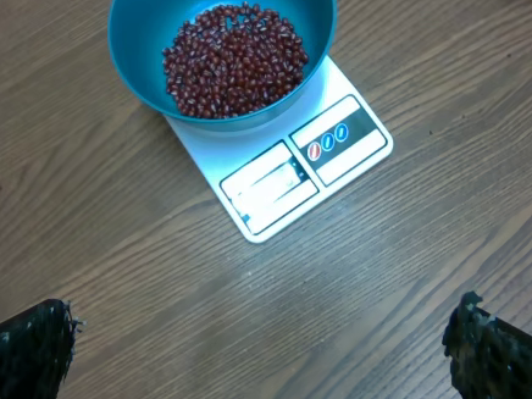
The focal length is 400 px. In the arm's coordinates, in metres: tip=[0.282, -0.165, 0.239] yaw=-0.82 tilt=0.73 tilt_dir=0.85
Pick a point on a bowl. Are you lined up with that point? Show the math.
Bowl: at (136, 35)
Where the gripper would land if it went straight down: (288, 301)
Gap right in the image ≈ -0.121 m
Gap up in the image ≈ 0.206 m
Image right, in the arm's axes = (cos(yaw), sin(yaw)) = (cos(-0.82), sin(-0.82)) = (0.682, -0.731)
Image up, in the arm's axes = (-sin(yaw), cos(yaw)) = (0.731, 0.682)
Move = gap right × image right + gap up × image up = -0.121 × (0.682, -0.731) + 0.206 × (0.731, 0.682) = (0.068, 0.229) m
New position = tip + move = (0.282, -0.165) + (0.068, 0.229) = (0.350, 0.064) m
Distance to move = √(0.068² + 0.229²) = 0.239 m
Lined up (within 0.02 m)? 0.239 ≥ 0.02, so no
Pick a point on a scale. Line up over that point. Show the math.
Scale: at (300, 176)
Where the gripper would land if it went straight down: (288, 301)
Gap right in the image ≈ 0.011 m
Gap up in the image ≈ 0.104 m
Image right, in the arm's axes = (cos(yaw), sin(yaw)) = (cos(-0.82), sin(-0.82)) = (0.682, -0.731)
Image up, in the arm's axes = (-sin(yaw), cos(yaw)) = (0.731, 0.682)
Move = gap right × image right + gap up × image up = 0.011 × (0.682, -0.731) + 0.104 × (0.731, 0.682) = (0.084, 0.063) m
New position = tip + move = (0.282, -0.165) + (0.084, 0.063) = (0.366, -0.102) m
Distance to move = √(0.084² + 0.063²) = 0.105 m
Lined up before the move (within 0.02 m)? 0.105 ≥ 0.02, so no
